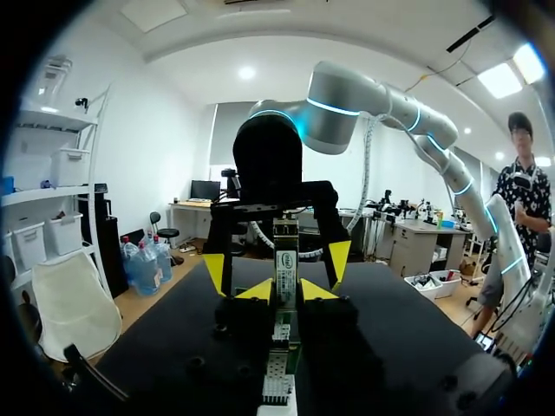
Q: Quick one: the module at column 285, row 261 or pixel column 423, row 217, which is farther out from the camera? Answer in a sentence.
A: As for pixel column 423, row 217 and the module at column 285, row 261, the farther away is pixel column 423, row 217.
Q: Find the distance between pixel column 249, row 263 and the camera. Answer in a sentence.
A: In this image, the depth of pixel column 249, row 263 is roughly 60.8 cm.
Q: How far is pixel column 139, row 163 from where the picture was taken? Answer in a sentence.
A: As far as I can tell, pixel column 139, row 163 is 165.3 cm from the camera.
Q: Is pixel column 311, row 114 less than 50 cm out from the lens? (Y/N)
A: Y
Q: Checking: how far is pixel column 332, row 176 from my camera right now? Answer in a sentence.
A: From the viewpoint of this photo, pixel column 332, row 176 is 296.7 cm away.
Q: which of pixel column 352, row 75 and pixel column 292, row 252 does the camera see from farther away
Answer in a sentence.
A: Of pixel column 352, row 75 and pixel column 292, row 252, the camera is farther from pixel column 352, row 75.
